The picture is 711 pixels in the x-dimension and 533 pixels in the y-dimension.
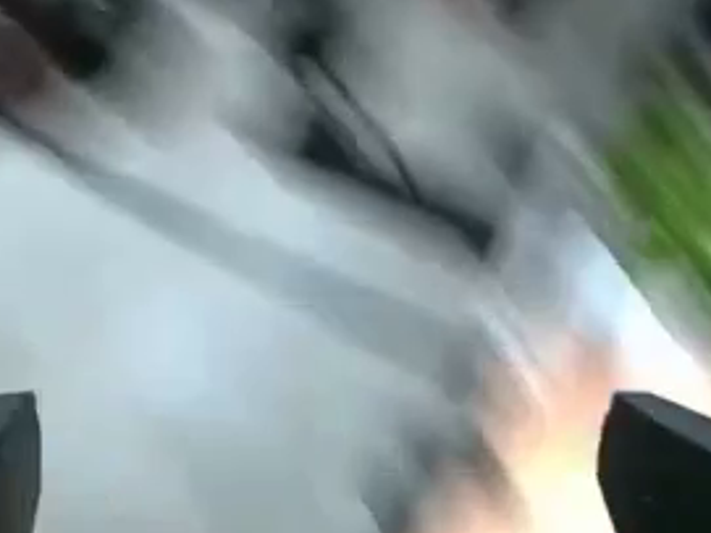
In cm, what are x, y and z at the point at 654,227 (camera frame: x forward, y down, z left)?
(55.2, -2.4, -17.9)

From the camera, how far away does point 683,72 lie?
571mm

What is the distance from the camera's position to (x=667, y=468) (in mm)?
96

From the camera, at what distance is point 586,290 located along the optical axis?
1.957ft

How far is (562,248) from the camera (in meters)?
0.610

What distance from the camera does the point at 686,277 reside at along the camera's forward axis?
1.892 ft

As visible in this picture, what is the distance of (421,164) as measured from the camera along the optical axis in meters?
0.698

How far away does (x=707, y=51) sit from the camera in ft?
1.862

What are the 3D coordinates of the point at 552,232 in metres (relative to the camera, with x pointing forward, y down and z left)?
(0.607, -0.023, -0.131)

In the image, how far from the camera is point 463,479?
0.453 meters

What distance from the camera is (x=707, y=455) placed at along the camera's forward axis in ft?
0.295

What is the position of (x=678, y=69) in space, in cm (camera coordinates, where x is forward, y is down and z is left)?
(57.3, -12.4, -20.0)
